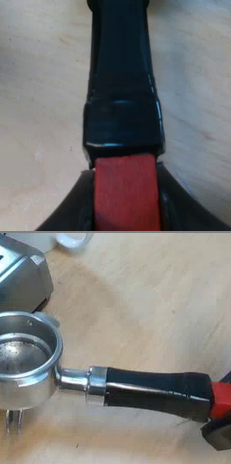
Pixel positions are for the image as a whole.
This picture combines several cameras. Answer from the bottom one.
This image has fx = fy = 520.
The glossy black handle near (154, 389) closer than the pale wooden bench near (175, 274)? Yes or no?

Yes

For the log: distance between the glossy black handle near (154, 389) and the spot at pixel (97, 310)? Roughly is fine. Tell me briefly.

Roughly 18 centimeters.

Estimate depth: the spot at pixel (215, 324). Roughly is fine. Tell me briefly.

About 51 centimeters.

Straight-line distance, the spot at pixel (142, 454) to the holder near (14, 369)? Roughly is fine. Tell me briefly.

They're about 12 centimeters apart.

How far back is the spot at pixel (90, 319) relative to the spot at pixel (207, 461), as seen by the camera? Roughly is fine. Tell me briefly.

The spot at pixel (90, 319) sits 9 centimeters further back.

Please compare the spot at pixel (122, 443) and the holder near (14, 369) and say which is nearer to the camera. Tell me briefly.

The holder near (14, 369) is in front.

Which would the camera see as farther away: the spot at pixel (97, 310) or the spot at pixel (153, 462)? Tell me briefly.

The spot at pixel (97, 310) is deeper.

